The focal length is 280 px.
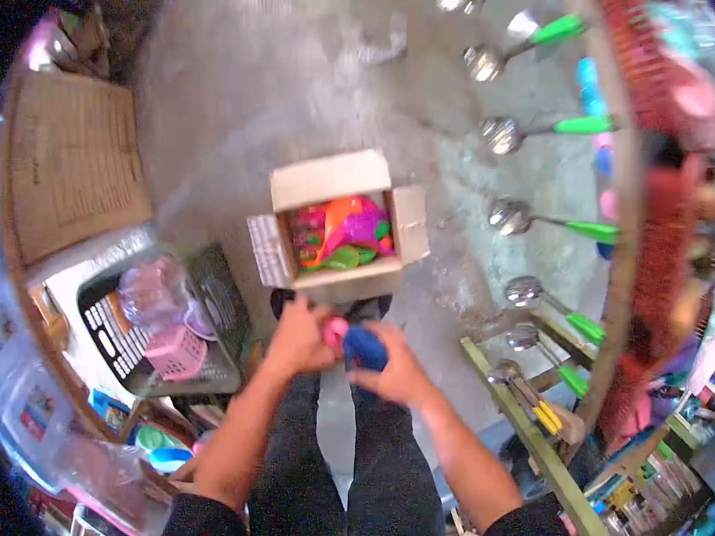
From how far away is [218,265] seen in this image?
727mm

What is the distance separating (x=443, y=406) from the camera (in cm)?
32.5

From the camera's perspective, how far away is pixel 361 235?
754 millimetres

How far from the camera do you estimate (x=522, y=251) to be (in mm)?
885

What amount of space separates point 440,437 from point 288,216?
26.38 inches

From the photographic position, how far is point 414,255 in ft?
2.447

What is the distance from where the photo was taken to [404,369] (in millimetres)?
360

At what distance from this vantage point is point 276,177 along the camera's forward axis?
652mm

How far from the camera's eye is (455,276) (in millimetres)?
921

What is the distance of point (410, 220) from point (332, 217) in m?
0.209

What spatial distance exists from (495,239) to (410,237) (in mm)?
368

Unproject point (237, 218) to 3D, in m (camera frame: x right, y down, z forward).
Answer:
(-0.358, -0.146, 0.753)

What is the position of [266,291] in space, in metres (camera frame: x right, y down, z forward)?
(-0.269, 0.069, 0.779)

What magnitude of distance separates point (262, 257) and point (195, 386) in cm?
49.0

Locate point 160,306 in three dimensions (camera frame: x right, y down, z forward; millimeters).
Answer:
(-580, 108, 648)

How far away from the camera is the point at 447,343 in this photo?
0.995 metres
